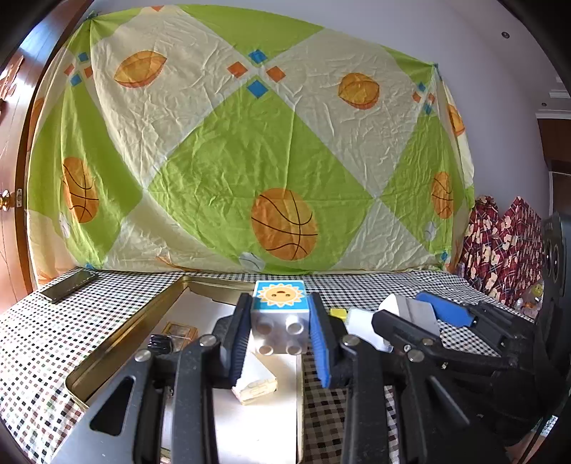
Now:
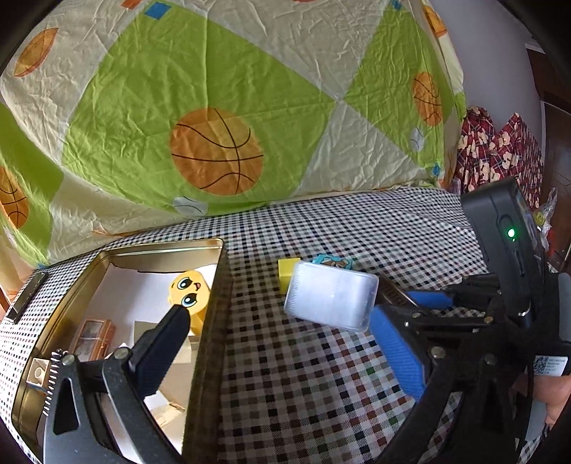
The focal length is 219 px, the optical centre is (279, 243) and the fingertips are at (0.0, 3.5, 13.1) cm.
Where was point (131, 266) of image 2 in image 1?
[206, 294]
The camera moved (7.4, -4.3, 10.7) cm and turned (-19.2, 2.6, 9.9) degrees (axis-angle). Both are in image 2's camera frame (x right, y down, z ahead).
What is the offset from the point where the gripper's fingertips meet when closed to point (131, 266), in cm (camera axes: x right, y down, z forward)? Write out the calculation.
Same point in image 1: (206, 294)
Lens distortion: too large to triangulate
Depth by eye: about 25.4 cm
Right of the camera: about -20.7 cm
Down from the camera: about 3.1 cm
Offset = (right, down, depth) - fingertips = (-20.7, 3.1, 25.4) - (0.0, 3.5, 13.1) = (-20.7, -0.4, 12.3) cm
If I closed now, would that point be between the fingertips? no
